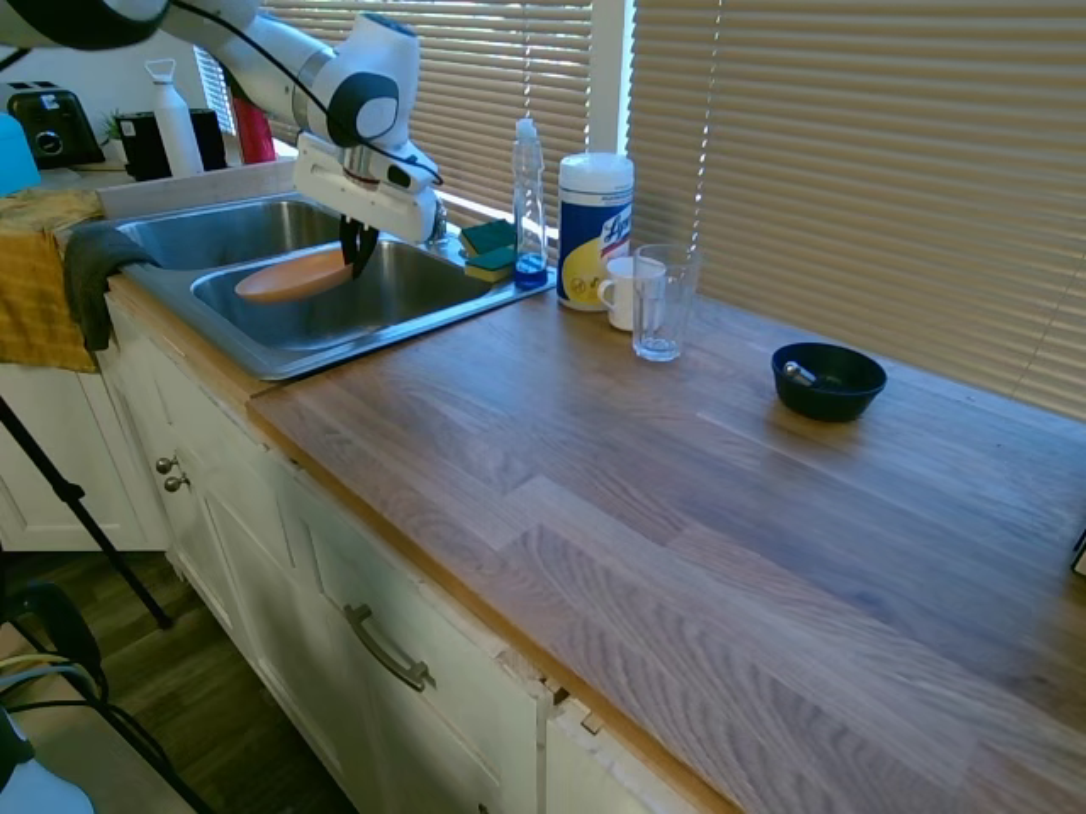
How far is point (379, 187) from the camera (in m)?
0.878
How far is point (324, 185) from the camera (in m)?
0.902
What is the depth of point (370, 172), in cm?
84.6
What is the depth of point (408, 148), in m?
0.871
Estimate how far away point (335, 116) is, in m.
0.714
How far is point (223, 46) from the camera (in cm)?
54.7
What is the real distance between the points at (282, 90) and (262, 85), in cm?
2.7
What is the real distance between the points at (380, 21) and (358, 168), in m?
0.170
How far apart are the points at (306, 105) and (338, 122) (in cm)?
3.9
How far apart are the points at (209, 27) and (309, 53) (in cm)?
21.8
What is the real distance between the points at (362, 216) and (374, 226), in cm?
2.1
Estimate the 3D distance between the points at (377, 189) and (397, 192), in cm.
3.9
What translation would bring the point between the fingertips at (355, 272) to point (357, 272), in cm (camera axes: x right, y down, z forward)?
0.7, 0.3, -1.5
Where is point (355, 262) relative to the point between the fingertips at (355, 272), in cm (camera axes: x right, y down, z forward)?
0.7, -1.0, -2.4
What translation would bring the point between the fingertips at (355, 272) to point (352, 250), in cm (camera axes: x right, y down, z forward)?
0.5, -2.5, -3.4
